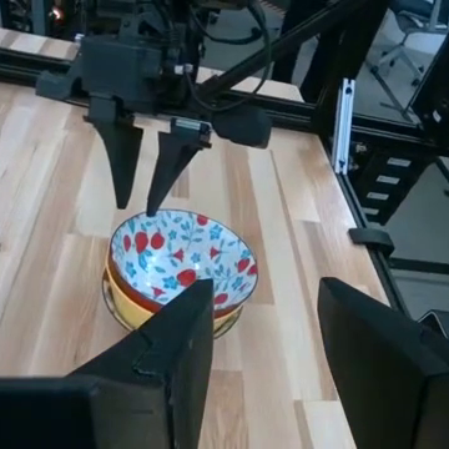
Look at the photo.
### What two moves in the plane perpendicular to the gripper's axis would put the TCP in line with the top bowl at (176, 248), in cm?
left: 6.4 / down: 9.1

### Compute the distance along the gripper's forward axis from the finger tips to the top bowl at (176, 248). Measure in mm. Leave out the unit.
251

